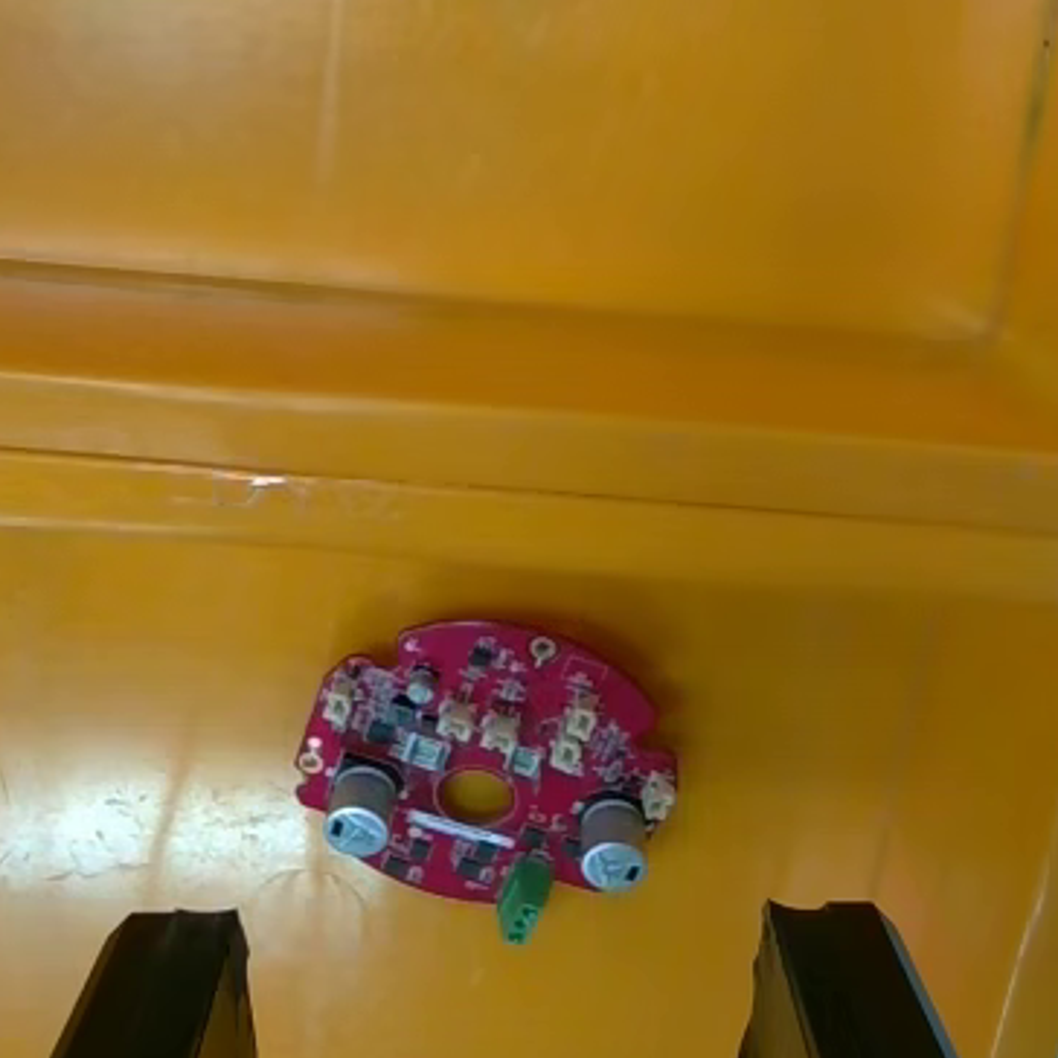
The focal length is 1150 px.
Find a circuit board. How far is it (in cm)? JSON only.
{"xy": [539, 733], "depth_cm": 27.6}
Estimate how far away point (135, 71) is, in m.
0.24
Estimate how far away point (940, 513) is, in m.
0.20
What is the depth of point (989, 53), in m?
0.24
